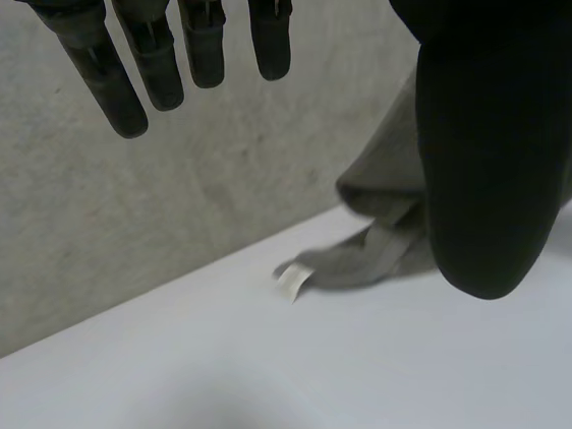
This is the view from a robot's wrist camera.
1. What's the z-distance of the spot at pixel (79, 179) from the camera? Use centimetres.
~56.4cm.
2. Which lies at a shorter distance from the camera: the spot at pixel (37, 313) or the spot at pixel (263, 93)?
The spot at pixel (37, 313).
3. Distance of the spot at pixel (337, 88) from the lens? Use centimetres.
~75.4cm.
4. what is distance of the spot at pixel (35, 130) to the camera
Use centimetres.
~53.3cm.
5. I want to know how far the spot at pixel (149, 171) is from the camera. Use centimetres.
~60.7cm.
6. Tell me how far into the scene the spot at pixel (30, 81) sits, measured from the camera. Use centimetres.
~52.4cm.
